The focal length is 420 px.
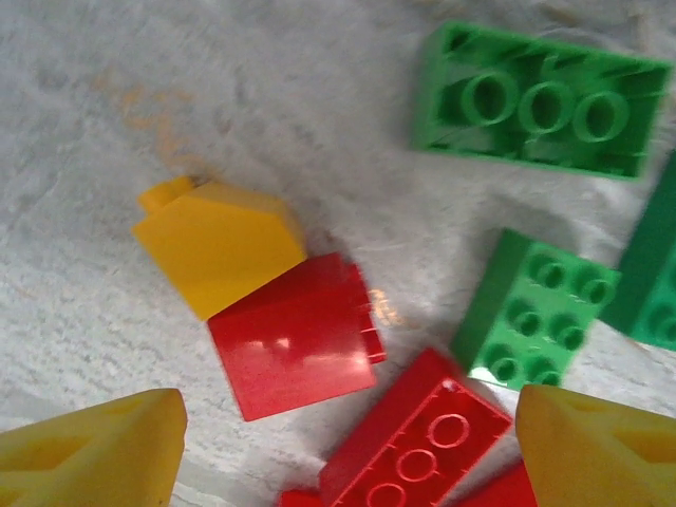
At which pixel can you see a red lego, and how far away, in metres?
(290, 354), 0.112 metres

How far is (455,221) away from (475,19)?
61 mm

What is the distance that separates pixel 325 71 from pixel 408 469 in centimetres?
13.0

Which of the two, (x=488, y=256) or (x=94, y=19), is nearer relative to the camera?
(x=94, y=19)

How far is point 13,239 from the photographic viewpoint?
124mm

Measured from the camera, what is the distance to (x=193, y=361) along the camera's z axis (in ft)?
0.463

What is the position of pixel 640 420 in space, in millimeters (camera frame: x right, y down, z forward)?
(51, 29, 70)

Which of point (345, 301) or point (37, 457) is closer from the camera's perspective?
point (37, 457)

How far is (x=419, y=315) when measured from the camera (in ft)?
0.476

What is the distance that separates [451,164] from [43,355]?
14.7 centimetres

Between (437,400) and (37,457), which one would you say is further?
(437,400)

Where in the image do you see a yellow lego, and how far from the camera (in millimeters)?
(217, 243), 100 millimeters

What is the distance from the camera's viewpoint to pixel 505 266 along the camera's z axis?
13.2cm

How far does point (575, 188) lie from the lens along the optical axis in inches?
5.44

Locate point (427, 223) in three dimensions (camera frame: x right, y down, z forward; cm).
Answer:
(2.8, -1.0, 13.6)

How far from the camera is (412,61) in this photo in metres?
0.122

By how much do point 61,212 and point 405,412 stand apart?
0.123 metres

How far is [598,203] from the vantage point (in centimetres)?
14.1

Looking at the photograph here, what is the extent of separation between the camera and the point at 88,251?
0.419 ft
